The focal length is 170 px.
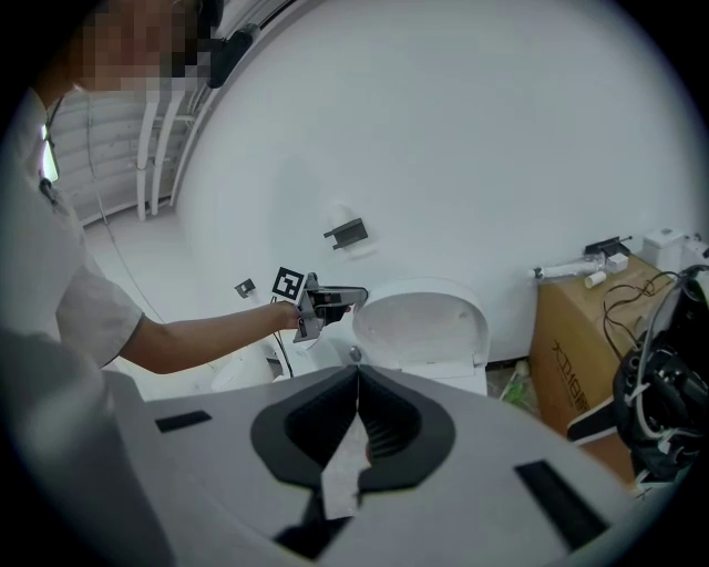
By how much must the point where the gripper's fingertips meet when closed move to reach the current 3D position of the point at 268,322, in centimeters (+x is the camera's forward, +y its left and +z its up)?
(21.2, 17.8, -2.4)

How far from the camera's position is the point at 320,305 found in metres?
0.32

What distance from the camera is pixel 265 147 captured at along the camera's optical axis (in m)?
0.72

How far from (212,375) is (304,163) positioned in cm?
264.9

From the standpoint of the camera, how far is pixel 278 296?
0.30m

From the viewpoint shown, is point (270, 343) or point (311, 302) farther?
point (270, 343)

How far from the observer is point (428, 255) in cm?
70.7

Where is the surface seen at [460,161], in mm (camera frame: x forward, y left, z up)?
(488, -387, 471)

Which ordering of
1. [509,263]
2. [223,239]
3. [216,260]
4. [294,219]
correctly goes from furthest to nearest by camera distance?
[216,260] > [223,239] > [294,219] > [509,263]

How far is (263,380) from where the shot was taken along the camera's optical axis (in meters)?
1.46

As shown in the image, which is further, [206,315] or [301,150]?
[206,315]

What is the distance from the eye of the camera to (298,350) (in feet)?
3.05

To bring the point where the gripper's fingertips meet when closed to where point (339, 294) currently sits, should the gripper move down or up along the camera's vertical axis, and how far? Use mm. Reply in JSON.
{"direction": "up", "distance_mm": 36}

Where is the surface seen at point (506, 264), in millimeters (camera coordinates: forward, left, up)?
(584, -647, 93)

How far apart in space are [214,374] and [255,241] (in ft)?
6.60

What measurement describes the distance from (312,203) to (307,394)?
88.2 centimetres

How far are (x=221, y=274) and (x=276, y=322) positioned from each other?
1741mm

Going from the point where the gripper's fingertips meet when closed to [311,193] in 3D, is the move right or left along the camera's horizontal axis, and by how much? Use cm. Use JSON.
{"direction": "left", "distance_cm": 22.3}

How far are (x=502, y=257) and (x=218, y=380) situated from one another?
238.2 cm

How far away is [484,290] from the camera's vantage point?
672 millimetres

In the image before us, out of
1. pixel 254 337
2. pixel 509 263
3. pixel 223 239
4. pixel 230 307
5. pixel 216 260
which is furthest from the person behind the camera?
pixel 230 307

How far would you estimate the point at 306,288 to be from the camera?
309 mm

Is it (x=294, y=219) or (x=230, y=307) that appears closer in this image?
(x=294, y=219)

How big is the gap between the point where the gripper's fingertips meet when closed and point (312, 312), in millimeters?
220

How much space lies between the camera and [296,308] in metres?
0.31

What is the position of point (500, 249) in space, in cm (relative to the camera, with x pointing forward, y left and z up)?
(57.3, -59.9, 15.1)

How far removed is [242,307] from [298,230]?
1250 mm
